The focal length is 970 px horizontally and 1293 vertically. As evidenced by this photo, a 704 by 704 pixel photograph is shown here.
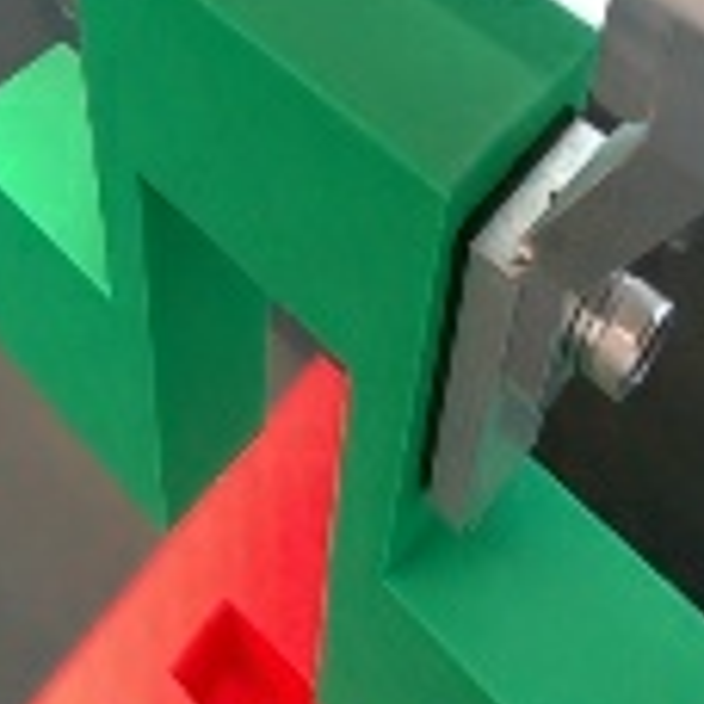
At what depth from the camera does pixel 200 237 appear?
0.158 metres

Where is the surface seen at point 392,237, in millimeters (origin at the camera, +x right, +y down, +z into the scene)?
(4, -9, 108)

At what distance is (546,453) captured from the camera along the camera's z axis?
48.3 cm

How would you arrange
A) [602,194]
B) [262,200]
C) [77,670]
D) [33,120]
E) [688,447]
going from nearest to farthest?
[602,194] → [262,200] → [33,120] → [77,670] → [688,447]

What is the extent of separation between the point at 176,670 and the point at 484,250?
0.295 meters

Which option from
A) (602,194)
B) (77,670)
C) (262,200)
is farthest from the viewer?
(77,670)

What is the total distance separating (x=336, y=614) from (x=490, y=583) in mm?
26

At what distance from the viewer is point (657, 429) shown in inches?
17.28

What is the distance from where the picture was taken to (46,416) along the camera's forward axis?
1.577 ft

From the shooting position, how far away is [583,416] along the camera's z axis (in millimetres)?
462

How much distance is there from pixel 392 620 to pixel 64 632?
32.1cm

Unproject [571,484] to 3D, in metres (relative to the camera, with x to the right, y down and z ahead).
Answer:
(0.105, 0.049, 0.478)

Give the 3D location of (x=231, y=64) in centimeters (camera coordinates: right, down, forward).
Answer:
(-1.4, -2.5, 11.5)

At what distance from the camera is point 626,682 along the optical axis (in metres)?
0.136

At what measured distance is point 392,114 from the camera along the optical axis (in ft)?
0.347

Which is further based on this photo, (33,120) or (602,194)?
(33,120)

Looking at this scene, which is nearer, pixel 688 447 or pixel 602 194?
pixel 602 194

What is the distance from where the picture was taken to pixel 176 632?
1.222 ft

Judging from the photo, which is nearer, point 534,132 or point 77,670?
point 534,132

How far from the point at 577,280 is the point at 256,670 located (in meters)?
0.323

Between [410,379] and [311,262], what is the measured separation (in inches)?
0.65

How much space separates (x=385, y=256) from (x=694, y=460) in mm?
356

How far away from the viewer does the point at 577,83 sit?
113 millimetres
